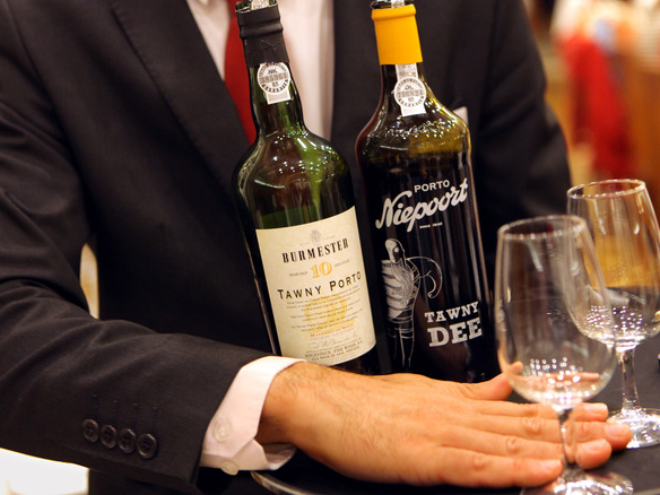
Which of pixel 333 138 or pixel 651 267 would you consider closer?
pixel 651 267

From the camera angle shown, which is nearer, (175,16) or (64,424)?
(64,424)

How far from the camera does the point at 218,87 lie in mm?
936

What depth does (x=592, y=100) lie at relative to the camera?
396 cm

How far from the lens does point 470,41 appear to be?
3.36 ft

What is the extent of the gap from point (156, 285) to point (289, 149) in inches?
11.5

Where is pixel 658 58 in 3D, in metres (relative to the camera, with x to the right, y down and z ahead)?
(1.39, -0.80, 3.72)

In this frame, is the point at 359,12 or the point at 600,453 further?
the point at 359,12

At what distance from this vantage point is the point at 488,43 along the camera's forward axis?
1.03 meters

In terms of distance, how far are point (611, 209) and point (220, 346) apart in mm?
348

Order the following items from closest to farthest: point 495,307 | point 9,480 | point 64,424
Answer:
point 495,307
point 64,424
point 9,480

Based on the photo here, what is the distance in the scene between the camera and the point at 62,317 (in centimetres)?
80

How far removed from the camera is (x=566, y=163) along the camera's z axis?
108 centimetres

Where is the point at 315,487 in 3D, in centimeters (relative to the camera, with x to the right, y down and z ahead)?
(-1, 18, 68)

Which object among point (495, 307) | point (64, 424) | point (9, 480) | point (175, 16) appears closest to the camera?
point (495, 307)

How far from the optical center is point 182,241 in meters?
0.97

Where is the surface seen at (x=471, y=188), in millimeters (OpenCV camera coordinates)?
(122, -51, 759)

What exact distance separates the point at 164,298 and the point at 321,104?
28 cm

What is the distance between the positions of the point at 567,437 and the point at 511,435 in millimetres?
47

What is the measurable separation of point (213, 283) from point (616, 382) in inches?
17.0

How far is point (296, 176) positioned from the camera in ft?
2.47

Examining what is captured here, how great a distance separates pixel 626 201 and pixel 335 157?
249 millimetres

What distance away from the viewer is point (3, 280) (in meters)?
0.83
